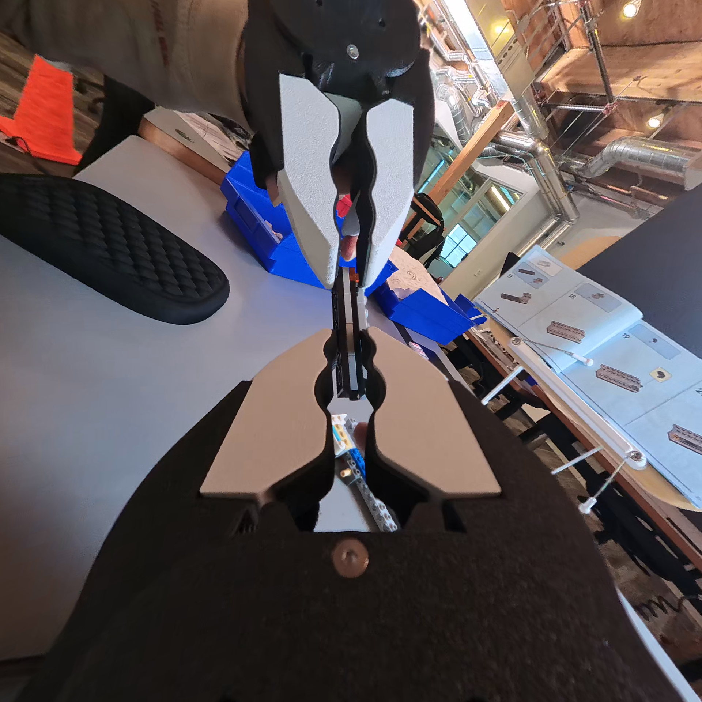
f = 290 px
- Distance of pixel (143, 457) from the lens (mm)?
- I'd say 168 millimetres.
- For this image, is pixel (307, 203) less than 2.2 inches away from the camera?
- No.
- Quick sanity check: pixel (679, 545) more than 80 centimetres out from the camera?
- Yes.
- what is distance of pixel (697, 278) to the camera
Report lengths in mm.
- About 383 millimetres from the camera.
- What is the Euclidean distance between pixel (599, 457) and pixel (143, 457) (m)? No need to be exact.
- It's about 1.74 metres.
